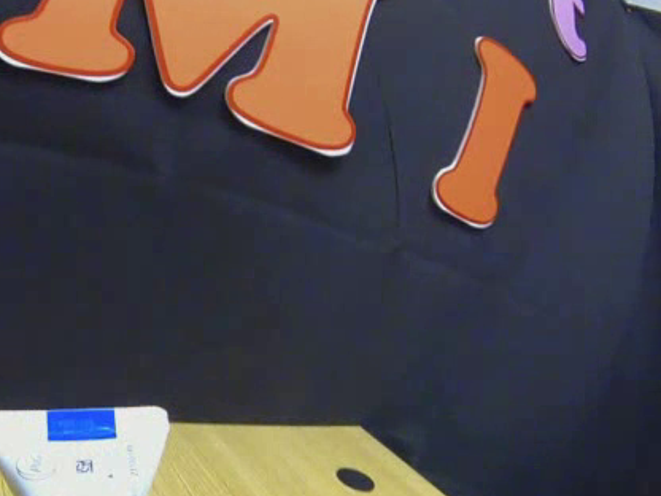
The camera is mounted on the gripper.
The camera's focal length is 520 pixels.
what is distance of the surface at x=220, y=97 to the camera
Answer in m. around 0.500 meters
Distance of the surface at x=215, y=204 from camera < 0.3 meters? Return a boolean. false
